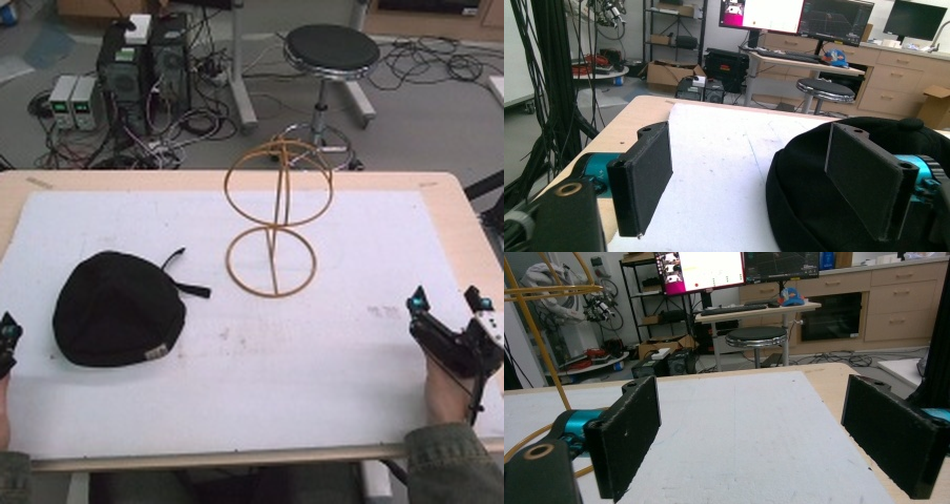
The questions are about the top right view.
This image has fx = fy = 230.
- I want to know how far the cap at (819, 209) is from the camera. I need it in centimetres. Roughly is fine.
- 17 cm
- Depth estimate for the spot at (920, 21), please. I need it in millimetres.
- 2776 mm
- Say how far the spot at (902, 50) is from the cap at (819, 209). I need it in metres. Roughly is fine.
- 3.16 m
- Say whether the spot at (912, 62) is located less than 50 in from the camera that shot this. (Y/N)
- N
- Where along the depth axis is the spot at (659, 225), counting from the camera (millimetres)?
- 190 mm
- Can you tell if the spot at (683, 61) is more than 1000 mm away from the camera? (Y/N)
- Y
